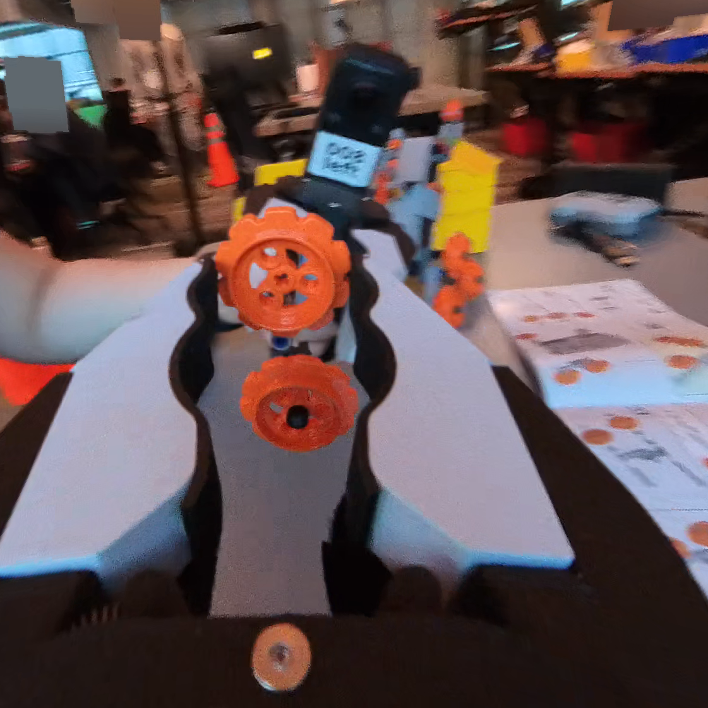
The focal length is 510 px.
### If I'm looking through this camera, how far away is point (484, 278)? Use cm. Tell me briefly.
Point (484, 278) appears at a camera distance of 52.8 cm.

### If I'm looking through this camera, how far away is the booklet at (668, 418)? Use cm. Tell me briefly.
The booklet at (668, 418) appears at a camera distance of 31.5 cm.

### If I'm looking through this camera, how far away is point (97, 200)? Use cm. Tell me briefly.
Point (97, 200) appears at a camera distance of 318.7 cm.

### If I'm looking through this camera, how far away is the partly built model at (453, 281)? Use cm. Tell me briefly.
The partly built model at (453, 281) appears at a camera distance of 45.7 cm.

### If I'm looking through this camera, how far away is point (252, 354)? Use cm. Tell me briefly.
Point (252, 354) appears at a camera distance of 43.7 cm.

